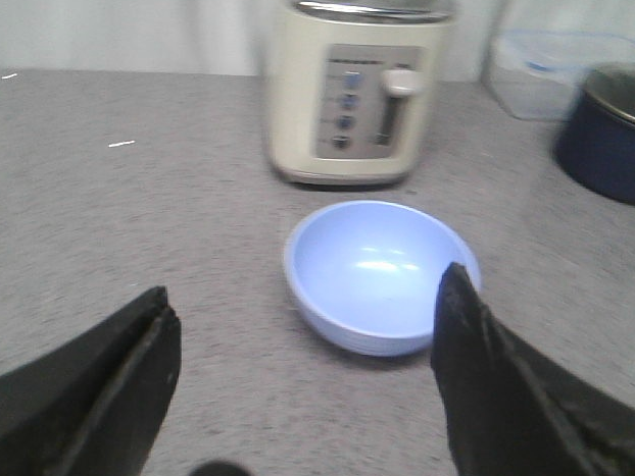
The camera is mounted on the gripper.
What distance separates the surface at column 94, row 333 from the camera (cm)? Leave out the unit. 8.7
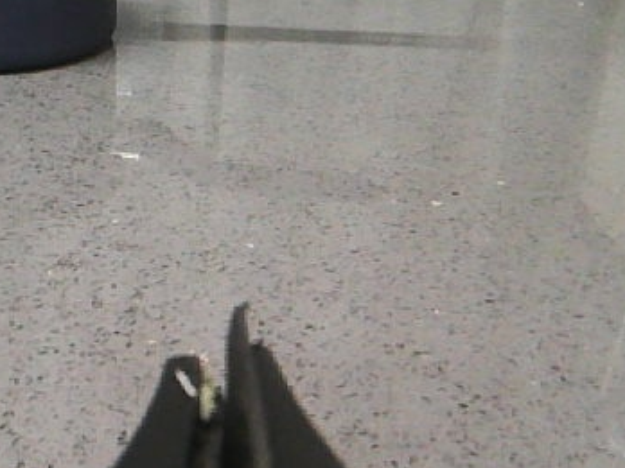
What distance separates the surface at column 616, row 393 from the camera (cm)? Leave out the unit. 27.1
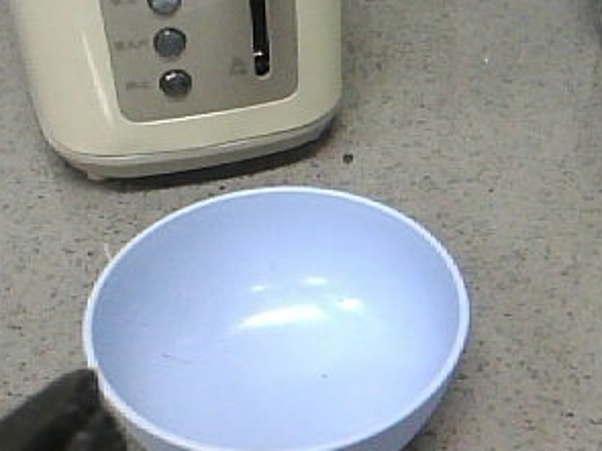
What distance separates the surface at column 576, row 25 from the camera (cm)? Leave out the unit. 61.7
